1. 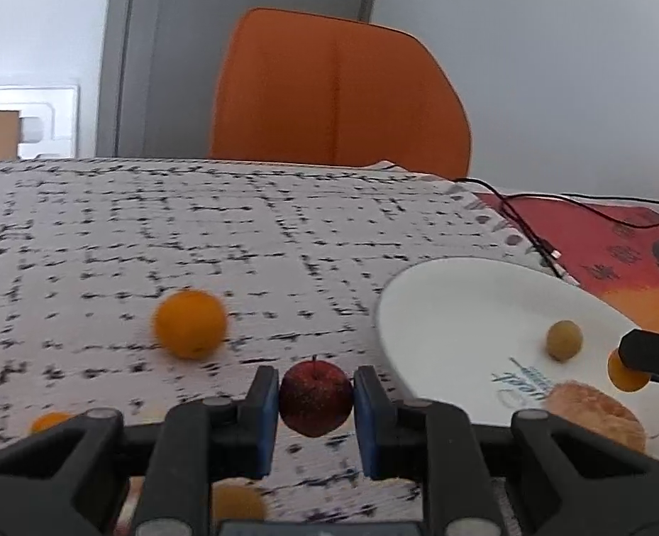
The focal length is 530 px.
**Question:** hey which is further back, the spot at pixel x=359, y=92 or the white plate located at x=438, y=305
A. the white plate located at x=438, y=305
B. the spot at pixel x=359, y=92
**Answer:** B

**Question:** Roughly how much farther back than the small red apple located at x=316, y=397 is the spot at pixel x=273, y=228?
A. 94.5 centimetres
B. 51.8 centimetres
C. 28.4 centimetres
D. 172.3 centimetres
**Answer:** C

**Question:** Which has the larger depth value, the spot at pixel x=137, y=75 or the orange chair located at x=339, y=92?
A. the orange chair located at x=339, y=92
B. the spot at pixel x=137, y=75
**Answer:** B

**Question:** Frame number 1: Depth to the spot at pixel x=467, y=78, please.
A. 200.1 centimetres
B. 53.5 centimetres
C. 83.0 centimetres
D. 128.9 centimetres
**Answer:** D

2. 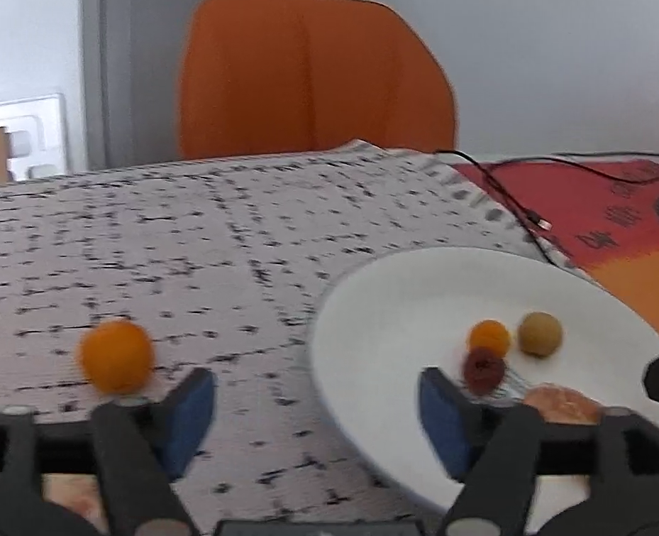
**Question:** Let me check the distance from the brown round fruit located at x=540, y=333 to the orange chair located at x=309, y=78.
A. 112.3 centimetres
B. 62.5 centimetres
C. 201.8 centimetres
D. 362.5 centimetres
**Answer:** B

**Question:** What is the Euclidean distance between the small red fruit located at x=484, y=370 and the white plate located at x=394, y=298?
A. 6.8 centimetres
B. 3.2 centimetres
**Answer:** A

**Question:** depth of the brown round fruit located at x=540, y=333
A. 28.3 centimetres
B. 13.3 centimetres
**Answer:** A

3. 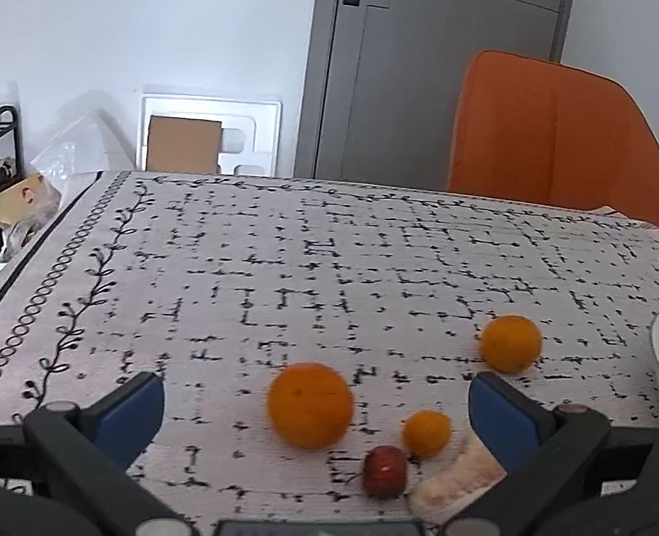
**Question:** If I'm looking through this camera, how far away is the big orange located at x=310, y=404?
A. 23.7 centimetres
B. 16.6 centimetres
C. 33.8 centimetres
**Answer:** A

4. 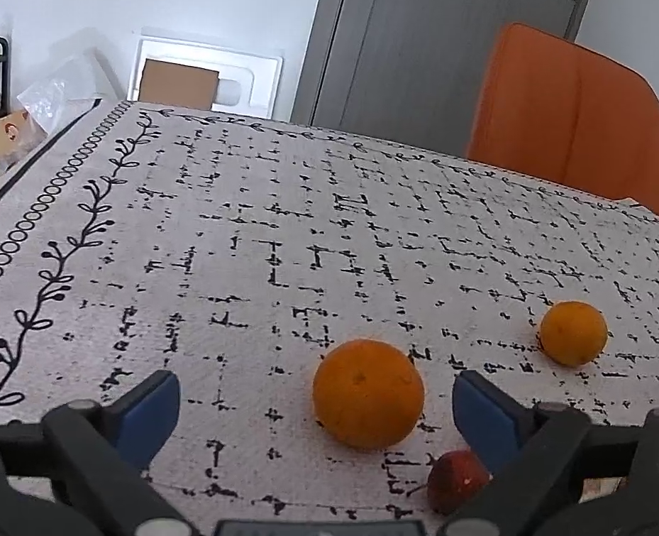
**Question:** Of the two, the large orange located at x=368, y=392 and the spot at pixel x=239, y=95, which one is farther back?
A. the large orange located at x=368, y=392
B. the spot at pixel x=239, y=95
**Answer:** B

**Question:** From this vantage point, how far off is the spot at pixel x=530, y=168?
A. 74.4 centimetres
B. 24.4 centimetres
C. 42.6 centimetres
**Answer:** A

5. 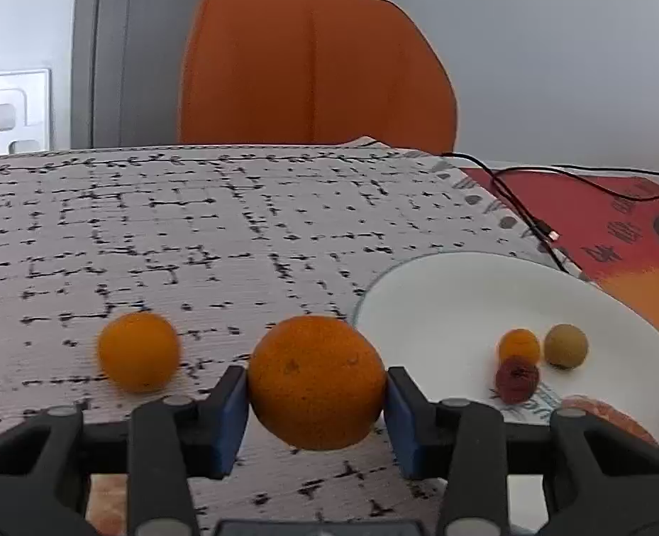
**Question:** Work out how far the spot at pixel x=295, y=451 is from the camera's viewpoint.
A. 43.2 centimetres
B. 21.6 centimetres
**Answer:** B

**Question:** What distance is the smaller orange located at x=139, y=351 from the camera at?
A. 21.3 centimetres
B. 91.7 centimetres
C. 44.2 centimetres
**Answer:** A

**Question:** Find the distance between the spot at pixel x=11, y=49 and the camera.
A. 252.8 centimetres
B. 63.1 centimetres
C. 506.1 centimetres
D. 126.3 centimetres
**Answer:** D

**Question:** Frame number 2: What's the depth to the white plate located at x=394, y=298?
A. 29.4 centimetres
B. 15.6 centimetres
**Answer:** A

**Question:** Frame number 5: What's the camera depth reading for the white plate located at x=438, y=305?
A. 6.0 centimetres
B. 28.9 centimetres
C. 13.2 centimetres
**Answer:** B

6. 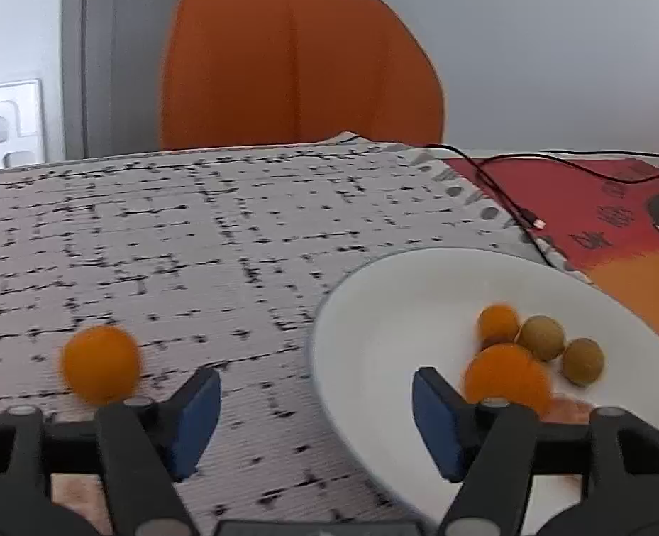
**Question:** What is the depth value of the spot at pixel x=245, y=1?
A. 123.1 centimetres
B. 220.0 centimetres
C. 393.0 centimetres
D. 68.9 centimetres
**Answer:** D

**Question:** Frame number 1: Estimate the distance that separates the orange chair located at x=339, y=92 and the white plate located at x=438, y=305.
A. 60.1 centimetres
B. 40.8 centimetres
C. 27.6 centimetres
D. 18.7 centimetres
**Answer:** A

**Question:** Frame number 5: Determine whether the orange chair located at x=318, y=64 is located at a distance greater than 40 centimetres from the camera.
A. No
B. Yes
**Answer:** B

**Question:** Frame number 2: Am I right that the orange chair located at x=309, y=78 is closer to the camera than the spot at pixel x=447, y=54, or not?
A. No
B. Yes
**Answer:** B

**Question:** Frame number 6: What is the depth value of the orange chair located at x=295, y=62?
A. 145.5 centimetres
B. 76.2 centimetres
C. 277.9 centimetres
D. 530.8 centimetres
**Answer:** B

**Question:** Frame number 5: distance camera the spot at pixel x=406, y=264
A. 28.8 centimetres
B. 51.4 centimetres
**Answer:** A

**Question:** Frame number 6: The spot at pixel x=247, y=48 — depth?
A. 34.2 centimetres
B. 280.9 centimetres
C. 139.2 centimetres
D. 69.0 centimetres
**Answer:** D

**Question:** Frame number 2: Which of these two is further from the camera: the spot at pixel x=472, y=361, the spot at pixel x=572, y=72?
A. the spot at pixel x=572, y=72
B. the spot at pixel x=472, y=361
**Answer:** A

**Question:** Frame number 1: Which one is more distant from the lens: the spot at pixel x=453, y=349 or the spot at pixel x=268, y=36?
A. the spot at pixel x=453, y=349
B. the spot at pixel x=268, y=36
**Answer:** B

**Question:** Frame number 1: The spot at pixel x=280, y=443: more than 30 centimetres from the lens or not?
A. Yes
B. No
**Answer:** B

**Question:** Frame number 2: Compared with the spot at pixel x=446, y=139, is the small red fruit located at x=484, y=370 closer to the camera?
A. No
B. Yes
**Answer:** B

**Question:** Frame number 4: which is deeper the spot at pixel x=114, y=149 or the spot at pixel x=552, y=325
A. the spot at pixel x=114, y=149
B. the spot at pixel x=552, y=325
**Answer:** A

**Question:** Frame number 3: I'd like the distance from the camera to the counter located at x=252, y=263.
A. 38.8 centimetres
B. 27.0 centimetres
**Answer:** A

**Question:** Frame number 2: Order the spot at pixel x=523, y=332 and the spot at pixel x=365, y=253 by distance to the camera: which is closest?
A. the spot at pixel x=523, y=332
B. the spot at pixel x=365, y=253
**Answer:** A

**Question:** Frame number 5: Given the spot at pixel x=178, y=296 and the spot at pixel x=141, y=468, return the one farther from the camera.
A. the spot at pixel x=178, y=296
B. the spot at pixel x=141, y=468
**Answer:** A

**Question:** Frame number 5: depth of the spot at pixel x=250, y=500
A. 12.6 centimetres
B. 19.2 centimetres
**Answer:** B

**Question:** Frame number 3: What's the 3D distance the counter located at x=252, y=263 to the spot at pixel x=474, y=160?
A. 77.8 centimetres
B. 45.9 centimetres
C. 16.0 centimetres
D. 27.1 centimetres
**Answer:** B

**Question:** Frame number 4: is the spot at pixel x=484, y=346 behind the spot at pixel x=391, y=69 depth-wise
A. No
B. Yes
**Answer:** A

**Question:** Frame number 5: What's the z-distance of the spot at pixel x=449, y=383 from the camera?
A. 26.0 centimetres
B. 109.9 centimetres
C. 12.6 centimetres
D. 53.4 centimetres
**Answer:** A

